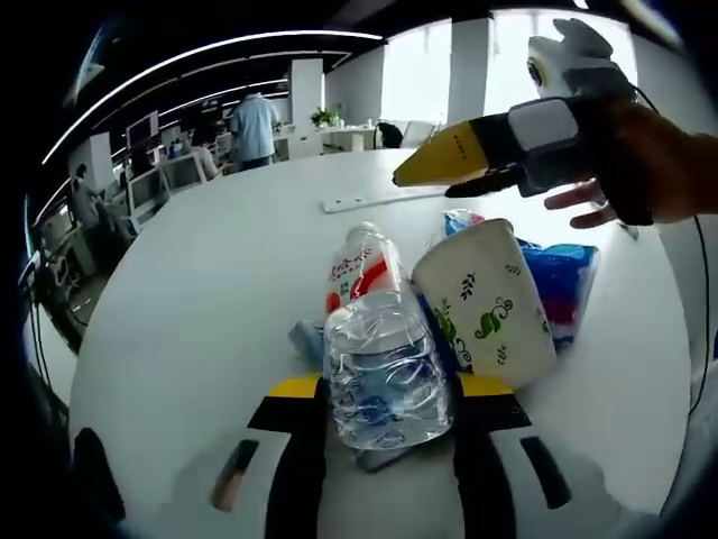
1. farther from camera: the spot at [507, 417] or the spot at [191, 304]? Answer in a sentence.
Comparing the spot at [507, 417] with the spot at [191, 304], the object at greater depth is the spot at [191, 304].
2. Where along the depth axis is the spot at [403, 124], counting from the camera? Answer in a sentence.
From the lens, the spot at [403, 124] is about 2048 millimetres away.
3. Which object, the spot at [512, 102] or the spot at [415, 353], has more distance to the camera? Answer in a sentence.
Ranking the spot at [512, 102] and the spot at [415, 353] by depth, the farther comes out as the spot at [512, 102].
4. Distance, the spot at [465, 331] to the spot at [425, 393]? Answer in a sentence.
The straight-line distance between the spot at [465, 331] and the spot at [425, 393] is 35 millimetres.
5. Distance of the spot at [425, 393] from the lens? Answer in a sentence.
The spot at [425, 393] appears at a camera distance of 99 millimetres.
